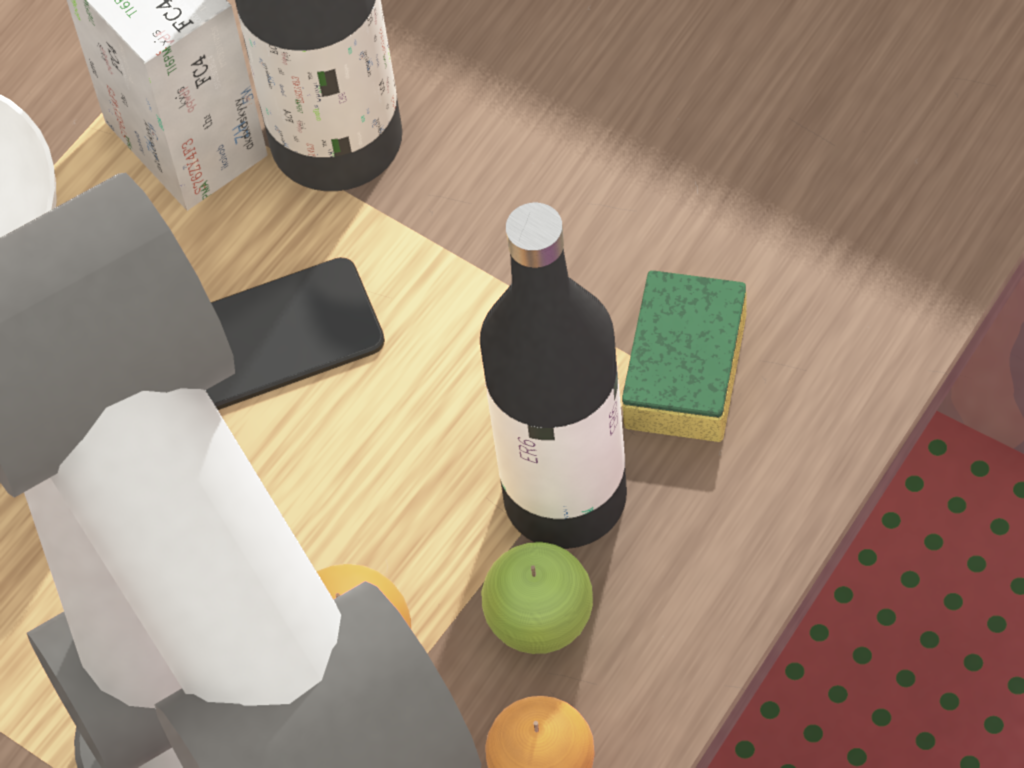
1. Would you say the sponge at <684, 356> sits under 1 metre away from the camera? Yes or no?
No.
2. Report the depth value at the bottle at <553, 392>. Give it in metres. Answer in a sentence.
Along the camera's viewing axis, the bottle at <553, 392> is 1.8 metres out.
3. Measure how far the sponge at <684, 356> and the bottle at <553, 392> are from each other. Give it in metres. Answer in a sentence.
The distance from the sponge at <684, 356> to the bottle at <553, 392> is 0.2 metres.
